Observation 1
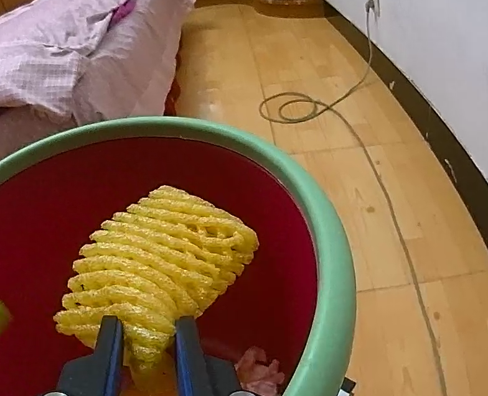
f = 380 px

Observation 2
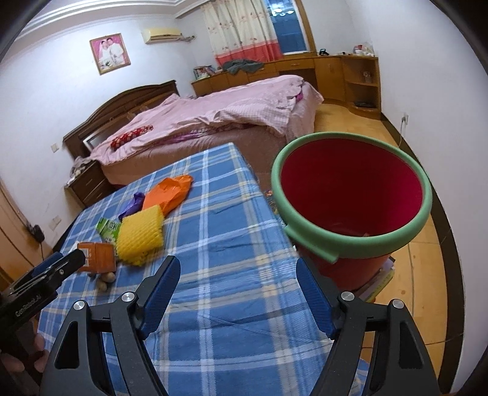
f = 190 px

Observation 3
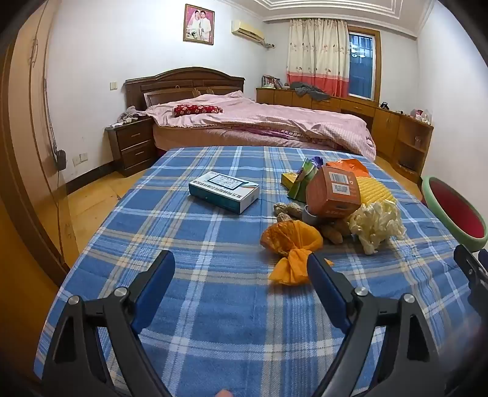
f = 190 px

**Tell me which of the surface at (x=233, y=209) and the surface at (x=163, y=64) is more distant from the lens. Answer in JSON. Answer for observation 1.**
{"value": "surface at (x=163, y=64)"}

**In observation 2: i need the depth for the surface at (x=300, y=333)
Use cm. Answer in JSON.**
{"value_cm": 12.5}

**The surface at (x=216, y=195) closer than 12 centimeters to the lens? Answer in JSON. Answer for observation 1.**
{"value": false}

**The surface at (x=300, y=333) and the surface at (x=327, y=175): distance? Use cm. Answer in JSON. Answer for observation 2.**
{"value_cm": 30.3}

